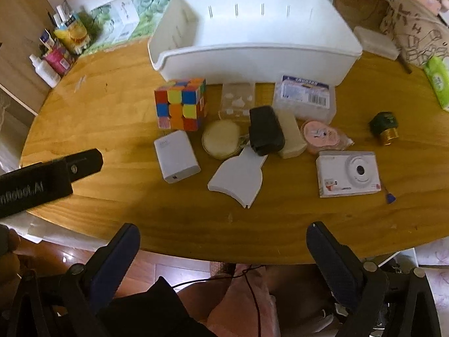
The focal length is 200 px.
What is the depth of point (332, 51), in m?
0.207
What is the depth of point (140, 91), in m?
0.323
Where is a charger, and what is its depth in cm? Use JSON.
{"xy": [177, 155], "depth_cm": 24.2}
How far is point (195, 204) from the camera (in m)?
0.245
